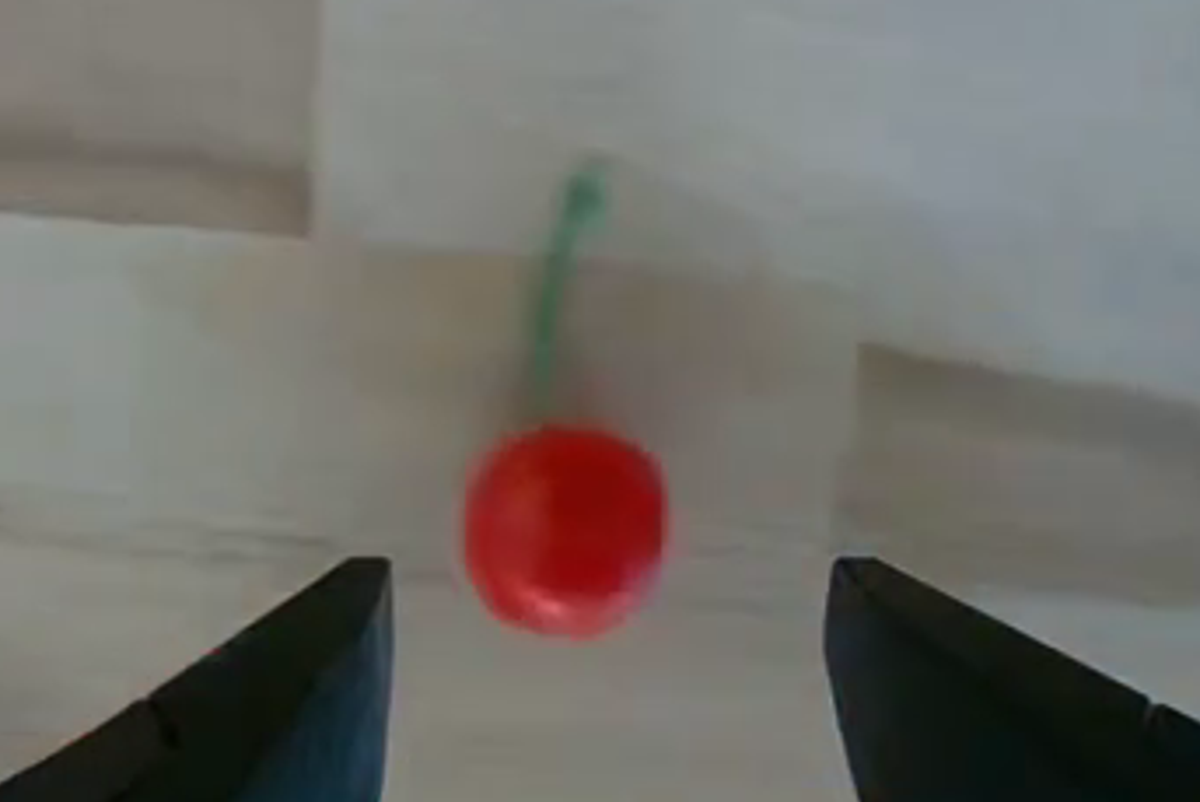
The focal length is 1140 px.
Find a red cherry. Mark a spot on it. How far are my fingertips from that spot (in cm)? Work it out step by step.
Where the fingertips would meet: pixel (635, 620), depth ≈ 11.0 cm
Red cherry: pixel (565, 523), depth ≈ 12.3 cm
Forward = object depth - fingertip depth = 12.3 - 11.0 = 1.3 cm
Right of the fingertips ≈ -0.6 cm
Down from the fingertips ≈ -0.8 cm
Total distance = √(forward² + right² + down²) = √(1.3² + (-0.6)² + (-0.8)²) = 1.6 cm
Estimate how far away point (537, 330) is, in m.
0.130
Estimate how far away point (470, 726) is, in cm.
14.0
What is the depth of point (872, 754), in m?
0.095
